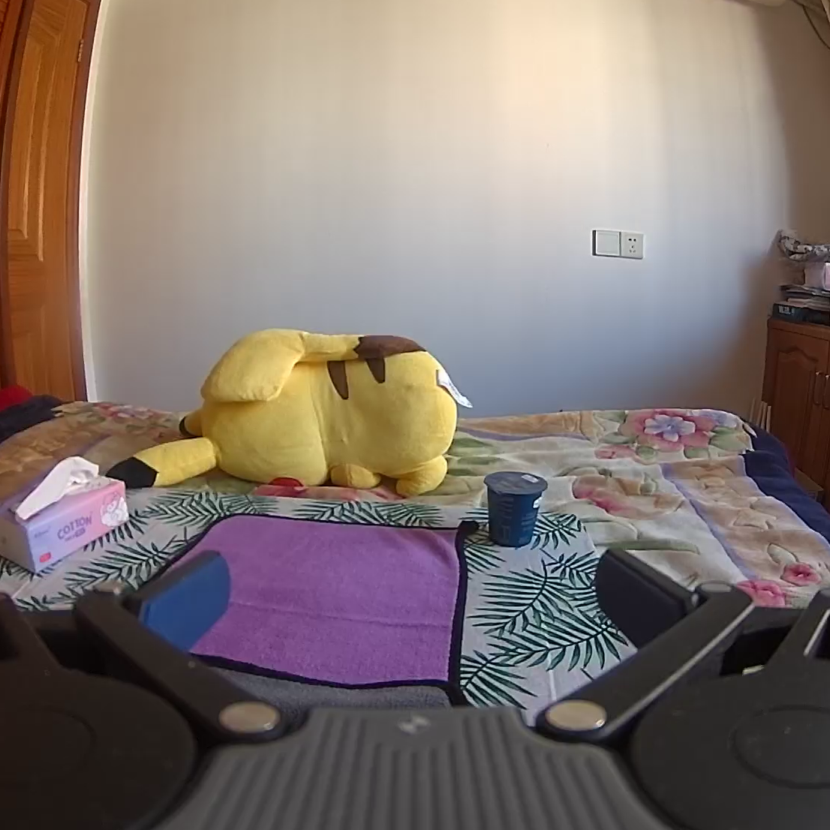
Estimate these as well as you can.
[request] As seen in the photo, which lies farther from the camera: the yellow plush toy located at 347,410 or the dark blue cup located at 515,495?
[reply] yellow plush toy
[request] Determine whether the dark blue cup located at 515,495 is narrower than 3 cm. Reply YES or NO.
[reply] NO.
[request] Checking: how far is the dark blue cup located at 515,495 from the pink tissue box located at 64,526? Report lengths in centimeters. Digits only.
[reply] 47.0
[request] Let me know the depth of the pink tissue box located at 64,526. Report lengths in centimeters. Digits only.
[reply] 48.6
